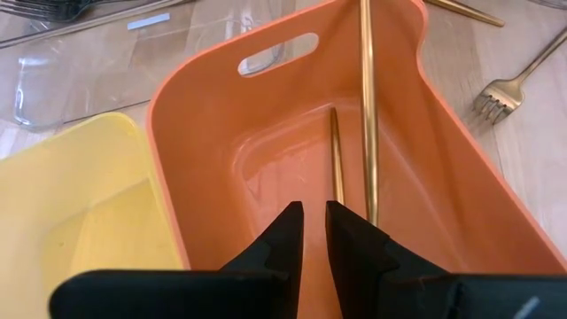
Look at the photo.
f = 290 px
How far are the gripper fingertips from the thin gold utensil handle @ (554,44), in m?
0.233 meters
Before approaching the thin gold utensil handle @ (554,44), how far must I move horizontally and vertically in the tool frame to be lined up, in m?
0.184 meters right, 0.065 meters up
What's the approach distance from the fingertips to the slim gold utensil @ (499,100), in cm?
10.0 centimeters
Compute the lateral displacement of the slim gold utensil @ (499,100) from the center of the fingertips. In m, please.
0.134 meters right
